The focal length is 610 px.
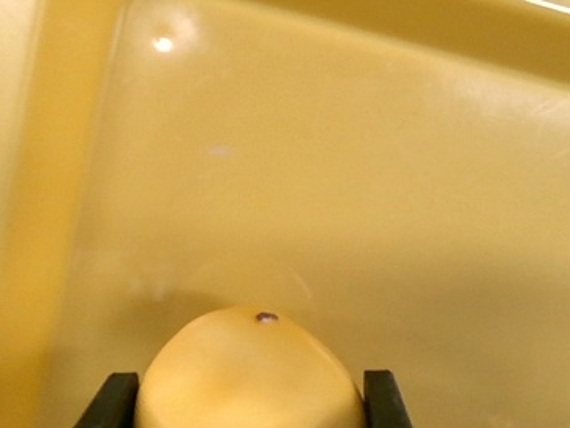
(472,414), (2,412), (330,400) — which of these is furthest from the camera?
(472,414)

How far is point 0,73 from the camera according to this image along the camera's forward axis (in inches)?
5.76

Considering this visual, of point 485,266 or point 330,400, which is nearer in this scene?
point 330,400

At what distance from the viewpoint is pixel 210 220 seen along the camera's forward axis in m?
0.18

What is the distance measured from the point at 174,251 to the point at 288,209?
36 mm

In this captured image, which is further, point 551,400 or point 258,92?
point 551,400

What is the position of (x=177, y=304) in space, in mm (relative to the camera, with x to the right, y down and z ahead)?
(-32, 27, 184)

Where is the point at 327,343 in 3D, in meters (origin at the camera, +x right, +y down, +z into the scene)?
(0.013, 0.040, 0.190)

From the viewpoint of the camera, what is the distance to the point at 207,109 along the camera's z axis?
17.6cm

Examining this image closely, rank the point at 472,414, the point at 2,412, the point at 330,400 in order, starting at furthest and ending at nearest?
1. the point at 472,414
2. the point at 2,412
3. the point at 330,400

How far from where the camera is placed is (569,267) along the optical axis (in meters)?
0.19

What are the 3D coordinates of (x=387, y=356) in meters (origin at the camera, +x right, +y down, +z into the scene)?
(0.032, 0.044, 0.192)

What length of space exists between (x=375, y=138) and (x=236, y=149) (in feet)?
0.14

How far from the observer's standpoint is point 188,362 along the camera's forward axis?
147 mm

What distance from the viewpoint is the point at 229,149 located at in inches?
7.01

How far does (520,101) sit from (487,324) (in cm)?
7.0

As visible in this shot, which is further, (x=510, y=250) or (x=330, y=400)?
(x=510, y=250)

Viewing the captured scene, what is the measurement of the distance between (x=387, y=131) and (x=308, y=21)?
40 millimetres

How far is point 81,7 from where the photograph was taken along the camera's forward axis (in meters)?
0.15

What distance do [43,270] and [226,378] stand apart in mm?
65

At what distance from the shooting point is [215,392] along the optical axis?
140mm

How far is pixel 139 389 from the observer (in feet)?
0.49

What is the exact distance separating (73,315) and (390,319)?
96 millimetres
